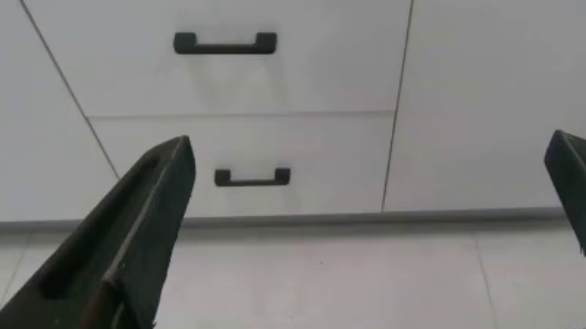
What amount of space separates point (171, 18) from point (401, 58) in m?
0.24

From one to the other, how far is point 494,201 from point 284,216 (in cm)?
34.2

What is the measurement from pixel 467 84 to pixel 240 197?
1.176 feet

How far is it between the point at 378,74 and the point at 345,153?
0.14 meters

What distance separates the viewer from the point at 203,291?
0.79 metres

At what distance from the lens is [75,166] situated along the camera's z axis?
26.64 inches

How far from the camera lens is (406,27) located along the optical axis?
49.1cm

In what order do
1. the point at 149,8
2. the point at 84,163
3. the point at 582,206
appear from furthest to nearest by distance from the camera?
the point at 84,163 > the point at 149,8 > the point at 582,206

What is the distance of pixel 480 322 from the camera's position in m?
0.72

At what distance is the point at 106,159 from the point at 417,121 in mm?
410

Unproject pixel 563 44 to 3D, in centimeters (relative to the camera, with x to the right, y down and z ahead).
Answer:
(29.4, -13.1, 50.0)

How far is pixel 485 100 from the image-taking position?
562mm

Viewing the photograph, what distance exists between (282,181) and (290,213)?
8.9 cm

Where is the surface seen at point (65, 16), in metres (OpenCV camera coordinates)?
(-0.223, -0.146, 0.500)

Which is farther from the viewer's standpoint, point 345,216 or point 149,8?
point 345,216

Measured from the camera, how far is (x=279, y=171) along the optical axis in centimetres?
66.8

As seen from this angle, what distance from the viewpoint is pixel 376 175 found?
67.3 centimetres

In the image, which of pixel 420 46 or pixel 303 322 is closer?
pixel 420 46

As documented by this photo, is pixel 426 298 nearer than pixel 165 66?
No

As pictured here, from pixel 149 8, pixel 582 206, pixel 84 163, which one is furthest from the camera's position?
pixel 84 163

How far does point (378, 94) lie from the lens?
0.56 m

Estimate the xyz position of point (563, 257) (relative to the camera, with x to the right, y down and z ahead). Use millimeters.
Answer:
(459, 158, 775)

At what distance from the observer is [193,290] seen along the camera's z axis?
78.9 centimetres
